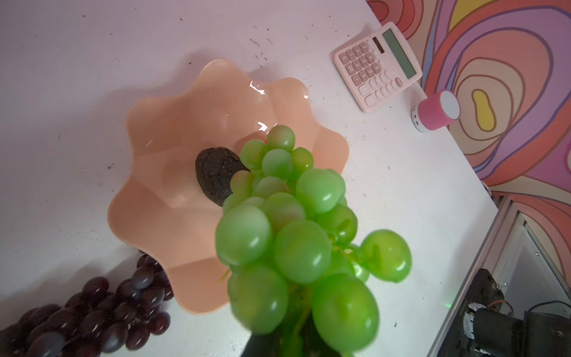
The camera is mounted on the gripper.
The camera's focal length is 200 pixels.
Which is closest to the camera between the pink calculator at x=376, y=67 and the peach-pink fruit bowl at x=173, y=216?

The peach-pink fruit bowl.

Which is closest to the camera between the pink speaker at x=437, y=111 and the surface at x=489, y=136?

The pink speaker at x=437, y=111.

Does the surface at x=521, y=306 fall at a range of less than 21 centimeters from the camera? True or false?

False.

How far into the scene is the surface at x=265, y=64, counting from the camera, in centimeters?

Approx. 32.4 centimeters.

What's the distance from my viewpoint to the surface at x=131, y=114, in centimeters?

Approx. 19.8 centimeters.

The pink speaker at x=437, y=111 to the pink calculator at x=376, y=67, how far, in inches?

Approx. 5.4 inches.

